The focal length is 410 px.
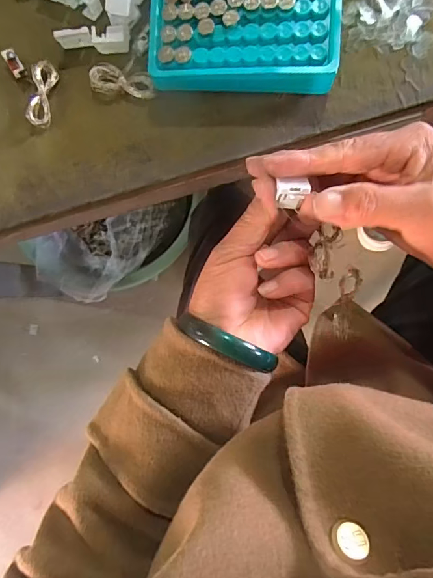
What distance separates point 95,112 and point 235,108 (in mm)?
112

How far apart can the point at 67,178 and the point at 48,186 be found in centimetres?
1.7

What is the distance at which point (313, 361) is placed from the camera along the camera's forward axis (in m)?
0.35

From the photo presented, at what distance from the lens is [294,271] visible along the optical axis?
26.3 centimetres

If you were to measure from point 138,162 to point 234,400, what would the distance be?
7.61 inches

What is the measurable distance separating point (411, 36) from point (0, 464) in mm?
1242

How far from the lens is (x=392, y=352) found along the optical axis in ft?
1.14

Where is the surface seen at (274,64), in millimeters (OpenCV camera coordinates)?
(39, -153, 280)

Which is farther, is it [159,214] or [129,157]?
[159,214]

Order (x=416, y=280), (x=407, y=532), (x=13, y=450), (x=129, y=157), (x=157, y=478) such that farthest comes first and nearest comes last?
(x=13, y=450), (x=416, y=280), (x=129, y=157), (x=157, y=478), (x=407, y=532)

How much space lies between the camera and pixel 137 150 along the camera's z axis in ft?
1.05

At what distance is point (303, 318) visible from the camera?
0.27 metres

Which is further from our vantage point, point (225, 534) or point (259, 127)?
point (259, 127)

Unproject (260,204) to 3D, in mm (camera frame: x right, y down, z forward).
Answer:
(27, -51, 250)

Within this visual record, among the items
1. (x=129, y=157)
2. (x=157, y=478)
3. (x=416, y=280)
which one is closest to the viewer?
(x=157, y=478)

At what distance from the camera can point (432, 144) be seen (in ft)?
0.73

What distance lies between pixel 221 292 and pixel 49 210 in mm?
168

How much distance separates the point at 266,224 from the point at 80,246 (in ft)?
2.57

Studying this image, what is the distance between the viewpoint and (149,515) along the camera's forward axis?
0.795 ft

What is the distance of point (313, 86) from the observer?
0.29 m

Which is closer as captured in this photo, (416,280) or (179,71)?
(179,71)

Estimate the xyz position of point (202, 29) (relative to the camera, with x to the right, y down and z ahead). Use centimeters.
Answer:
(-1.0, -17.7, 28.1)

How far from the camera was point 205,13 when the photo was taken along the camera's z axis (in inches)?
11.03
